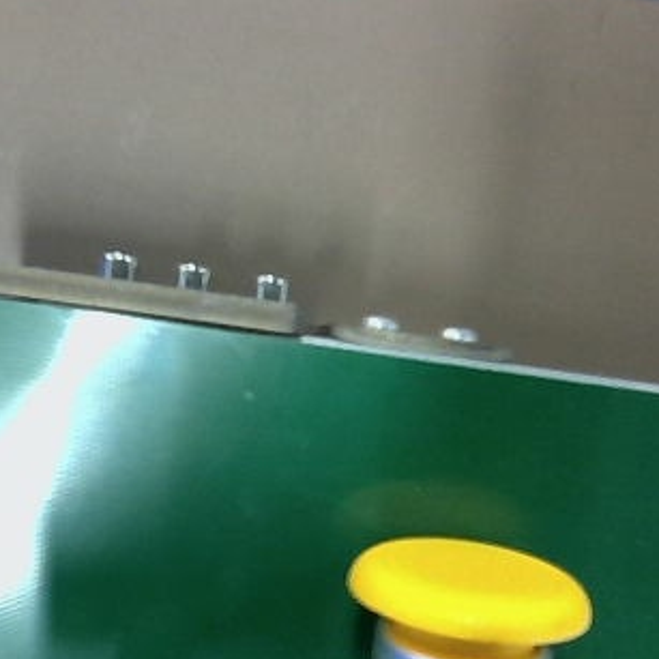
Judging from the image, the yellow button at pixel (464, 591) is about 4.3 cm long.
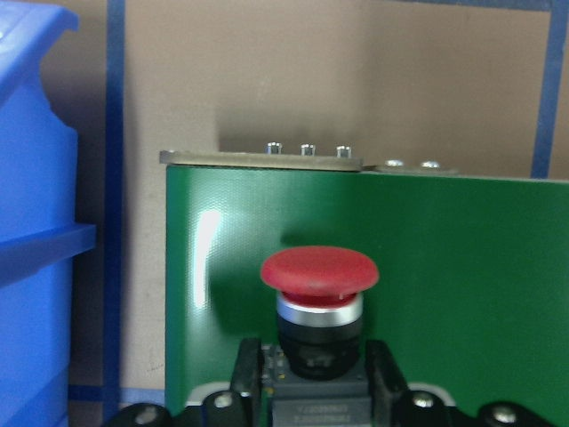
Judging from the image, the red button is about 4.0 cm long.
